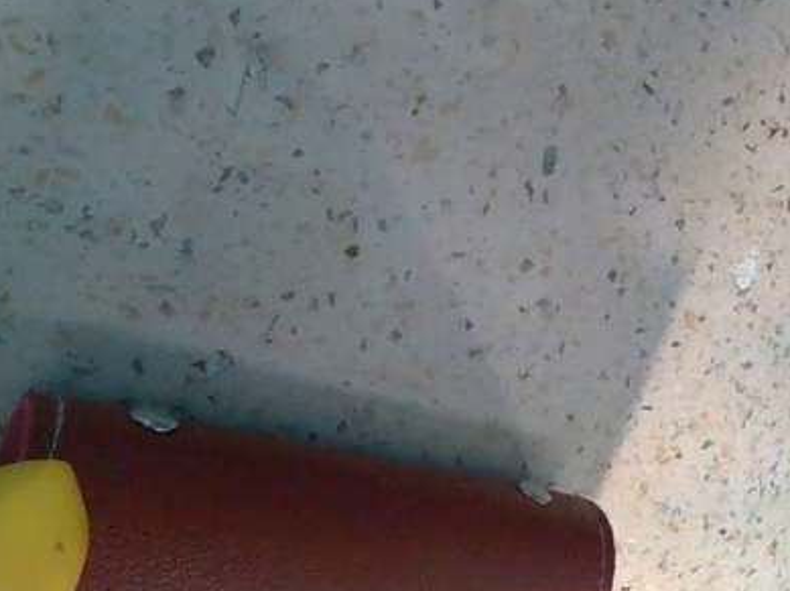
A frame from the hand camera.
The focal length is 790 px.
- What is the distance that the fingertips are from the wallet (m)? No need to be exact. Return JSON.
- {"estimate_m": 0.03}
